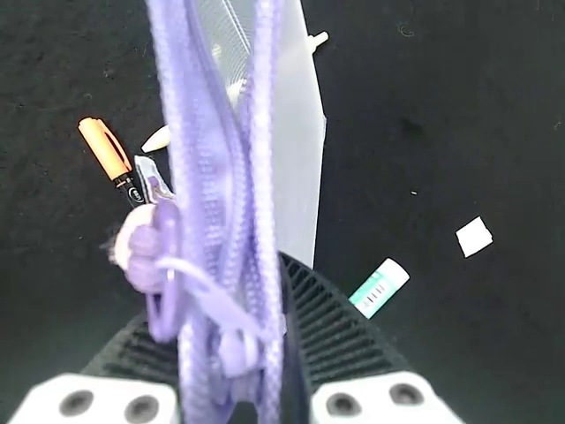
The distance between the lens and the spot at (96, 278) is 26.9 centimetres.
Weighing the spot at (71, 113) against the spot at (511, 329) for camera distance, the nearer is the spot at (71, 113).
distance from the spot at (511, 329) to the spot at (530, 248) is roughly 6.3 centimetres
